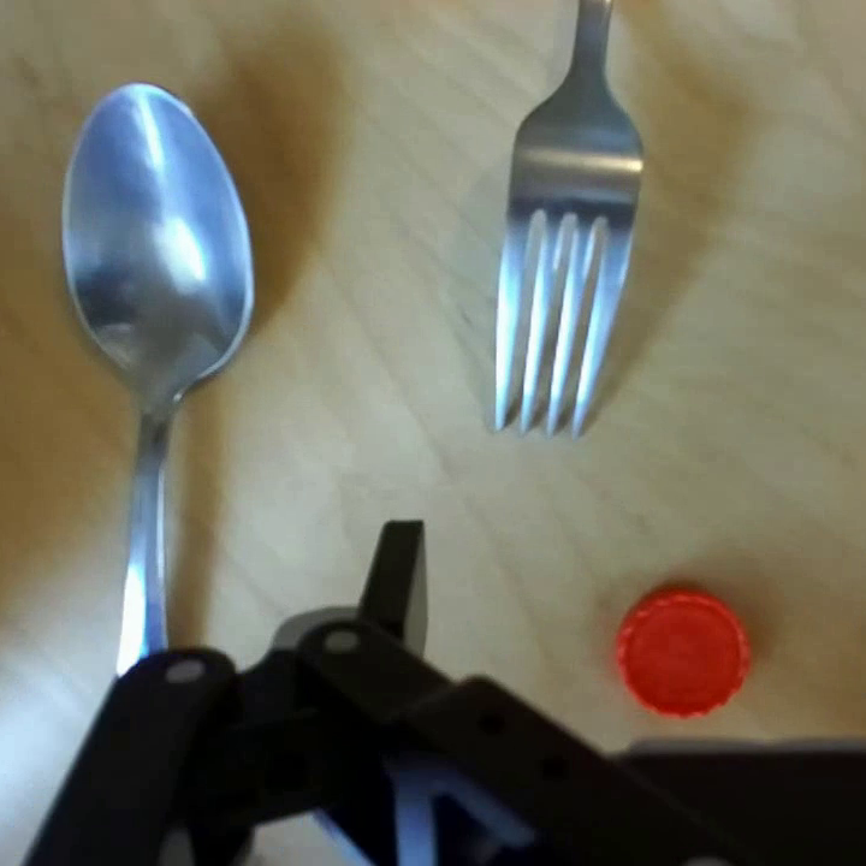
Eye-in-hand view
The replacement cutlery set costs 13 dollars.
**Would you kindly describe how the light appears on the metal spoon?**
The light makes bright, shiny reflections on the spoon.

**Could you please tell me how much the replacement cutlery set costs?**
The replacement cutlery set costs 13 dollars.

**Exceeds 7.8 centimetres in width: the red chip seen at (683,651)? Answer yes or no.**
No.

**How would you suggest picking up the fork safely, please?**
By the handle, avoiding the tines.

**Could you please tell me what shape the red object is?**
The red object is round with a ridged edge.

